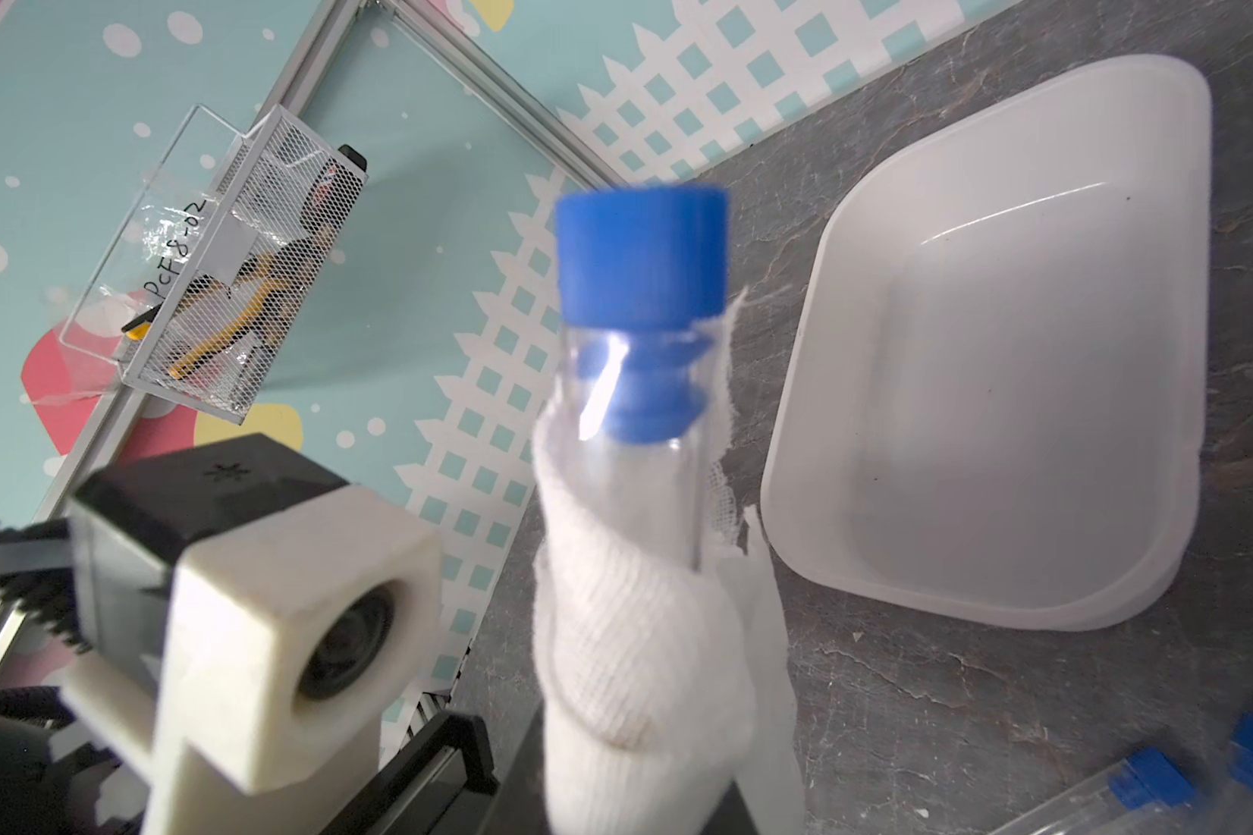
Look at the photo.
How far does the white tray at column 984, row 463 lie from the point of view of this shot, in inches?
About 10.4in.
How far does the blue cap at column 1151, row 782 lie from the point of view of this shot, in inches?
About 7.1in.
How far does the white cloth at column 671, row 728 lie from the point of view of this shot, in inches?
About 2.4in.
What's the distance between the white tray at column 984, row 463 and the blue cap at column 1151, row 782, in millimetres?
My estimate is 133mm.
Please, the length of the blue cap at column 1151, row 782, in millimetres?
Roughly 21mm at its longest.
